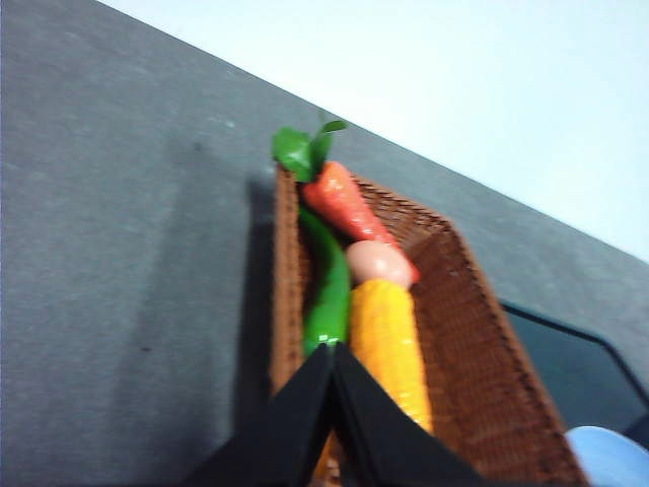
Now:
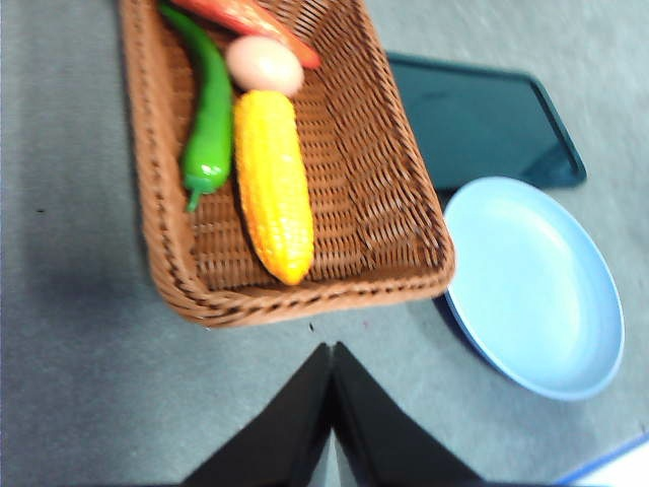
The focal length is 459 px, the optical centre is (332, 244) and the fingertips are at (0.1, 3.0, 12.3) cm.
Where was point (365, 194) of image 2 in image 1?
[471, 410]
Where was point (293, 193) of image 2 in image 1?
[414, 377]
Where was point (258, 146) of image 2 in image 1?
[378, 325]
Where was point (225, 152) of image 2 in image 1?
[341, 329]
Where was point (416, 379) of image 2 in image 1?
out of view
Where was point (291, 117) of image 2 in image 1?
[409, 305]
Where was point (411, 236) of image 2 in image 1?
[536, 467]
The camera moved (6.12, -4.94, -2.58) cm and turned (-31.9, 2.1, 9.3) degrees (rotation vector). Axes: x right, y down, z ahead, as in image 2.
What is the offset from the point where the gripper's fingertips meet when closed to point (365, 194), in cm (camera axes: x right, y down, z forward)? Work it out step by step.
Same point in image 1: (471, 410)
Lens distortion: small
Corrected for the turn = (471, 410) rotated by (31.9, -2.1, -9.3) degrees = (452, 125)
Disparity in x = 452 - 365 = 87 px
Pixels from centre = 452 - 332 = 120 px
Depth = (focal length · move right - pixels from centre · move ahead) / disparity = (459 · 6.12 - 120 · (-2.58)) / 87 = (2809.08 - (-309.6)) / 87 = 3118.68 / 87 = 35.8 cm
Right of the camera = (x - centre x) · depth / focal length = (365 - 332) · 35.8 / 459 = 2.6 cm
Down from the camera = (y - centre y) · depth / focal length = (194 - 244) · 35.8 / 459 = -3.9 cm
Offset = (right, down, depth) - fingertips = (2.6, -3.9, 35.8) - (0.1, 3.0, 12.3) = (2.5, -6.9, 23.5) cm
Is that point where the fingertips would close? no
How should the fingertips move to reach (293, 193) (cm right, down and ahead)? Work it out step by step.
Same point in image 1: (414, 377)
Lens distortion: small
Corrected for the turn = (414, 377) rotated by (31.9, -2.1, -9.3) degrees = (396, 102)
Disparity in x = 396 - 293 = 103 px
Pixels from centre = 396 - 332 = 64 px
Depth = (focal length · move right - pixels from centre · move ahead) / disparity = (459 · 6.12 - 64 · (-2.58)) / 103 = (2809.08 - (-165.12)) / 103 = 2974.2 / 103 = 28.9 cm
Right of the camera = (x - centre x) · depth / focal length = (293 - 332) · 28.9 / 459 = -2.5 cm
Down from the camera = (y - centre y) · depth / focal length = (193 - 244) · 28.9 / 459 = -3.2 cm
Offset = (right, down, depth) - fingertips = (-2.5, -3.2, 28.9) - (0.1, 3.0, 12.3) = (-2.6, -6.2, 16.6) cm
Is that point where the fingertips would close? no
